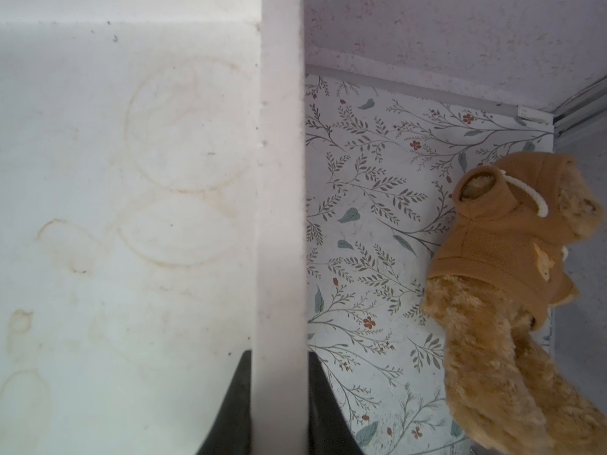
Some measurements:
Q1. For the brown teddy at <509, 276> and point <175, 190>, how much farther from the camera is the first? Spell it out.
A1. seven inches

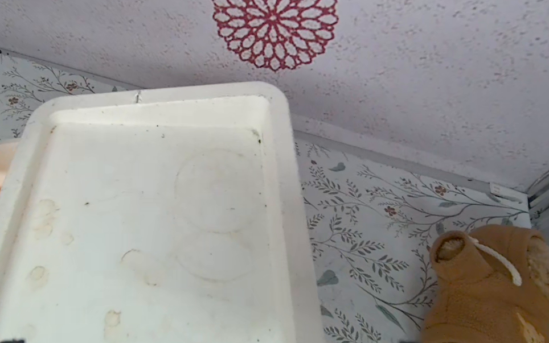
Q2. For point <324, 229> and point <189, 317>, how much farther from the camera is the first? Spell it out.
A2. thirteen inches

